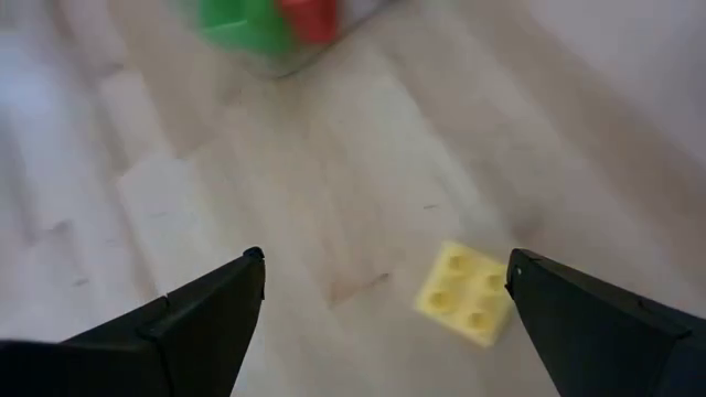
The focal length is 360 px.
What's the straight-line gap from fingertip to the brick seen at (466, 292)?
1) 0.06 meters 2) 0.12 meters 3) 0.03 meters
1
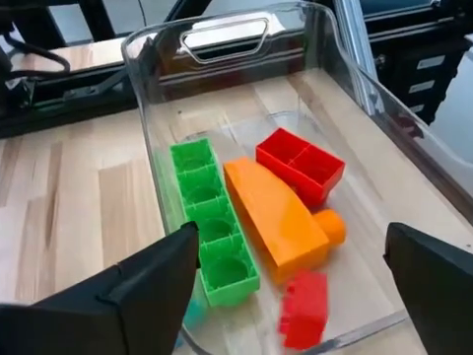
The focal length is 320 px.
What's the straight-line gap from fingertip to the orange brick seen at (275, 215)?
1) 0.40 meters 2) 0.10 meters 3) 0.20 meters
2
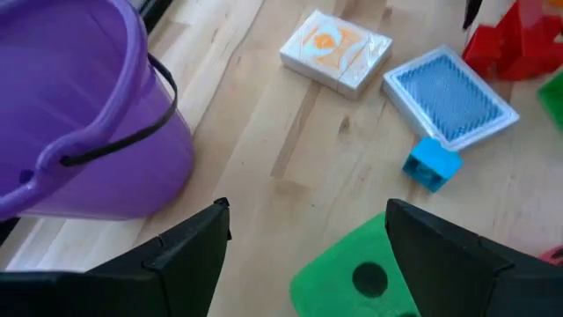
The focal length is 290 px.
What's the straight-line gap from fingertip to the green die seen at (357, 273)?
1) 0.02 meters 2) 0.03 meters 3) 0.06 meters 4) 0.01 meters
3
